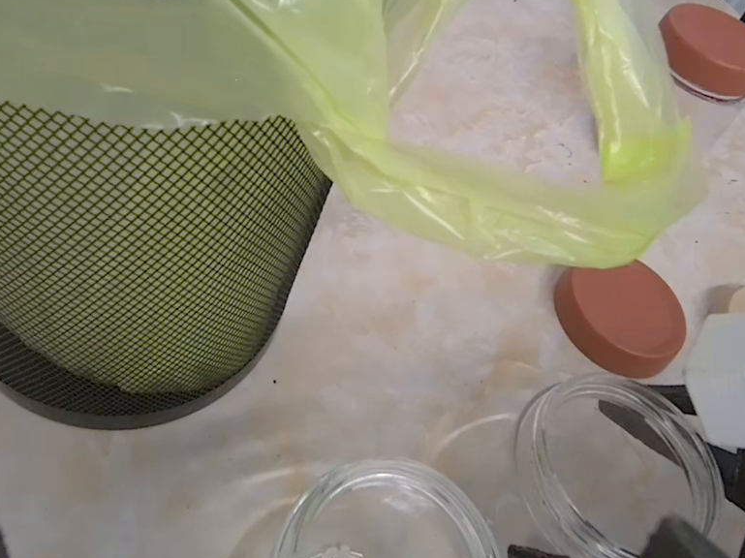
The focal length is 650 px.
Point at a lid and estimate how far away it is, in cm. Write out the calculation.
Pixel: (617, 308)
Opposite edges: (561, 327), (684, 316)
Apparent size = √((684 − 561)² + (327 − 316)²) = 123 px
Physical size ≈ 8.6 cm
Depth = focal length × physical size / apparent size = 650 × 8.6 / 123 = 45.4 cm
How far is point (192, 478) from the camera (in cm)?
32.8
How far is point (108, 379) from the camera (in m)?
0.315
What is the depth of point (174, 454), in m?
0.332
